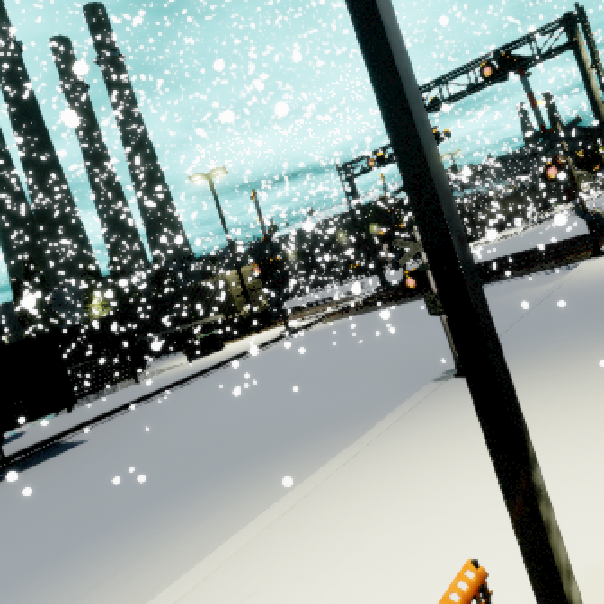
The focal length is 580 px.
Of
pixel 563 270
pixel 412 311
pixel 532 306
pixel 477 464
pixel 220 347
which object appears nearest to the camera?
pixel 477 464

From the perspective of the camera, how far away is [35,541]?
11.1 m

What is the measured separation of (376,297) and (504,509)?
2718 cm

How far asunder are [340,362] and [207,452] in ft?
20.0

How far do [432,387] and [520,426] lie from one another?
7.57 meters

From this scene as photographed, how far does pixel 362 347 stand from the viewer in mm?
19207

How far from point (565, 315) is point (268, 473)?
7272 mm

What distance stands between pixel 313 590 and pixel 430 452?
8.86ft

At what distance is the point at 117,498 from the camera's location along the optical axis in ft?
39.0

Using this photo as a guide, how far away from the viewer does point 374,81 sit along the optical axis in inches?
115

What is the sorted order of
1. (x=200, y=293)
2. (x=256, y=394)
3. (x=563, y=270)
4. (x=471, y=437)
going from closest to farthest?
(x=471, y=437)
(x=256, y=394)
(x=563, y=270)
(x=200, y=293)

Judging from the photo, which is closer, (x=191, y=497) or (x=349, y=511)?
(x=349, y=511)

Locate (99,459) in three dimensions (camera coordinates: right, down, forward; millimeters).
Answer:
(-5014, 3930, 16201)

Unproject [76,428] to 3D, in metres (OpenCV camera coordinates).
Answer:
(-7.64, 4.28, 22.07)

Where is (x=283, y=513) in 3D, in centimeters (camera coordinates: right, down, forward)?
(-16, 254, 744)

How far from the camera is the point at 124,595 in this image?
24.9 ft

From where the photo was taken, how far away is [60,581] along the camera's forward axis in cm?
884

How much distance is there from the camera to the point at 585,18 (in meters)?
19.1

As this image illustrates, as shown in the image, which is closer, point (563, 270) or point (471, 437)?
point (471, 437)

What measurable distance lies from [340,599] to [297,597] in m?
0.48

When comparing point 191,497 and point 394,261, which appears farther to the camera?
point 394,261

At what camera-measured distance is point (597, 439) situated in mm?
6127

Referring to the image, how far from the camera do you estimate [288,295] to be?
257 ft
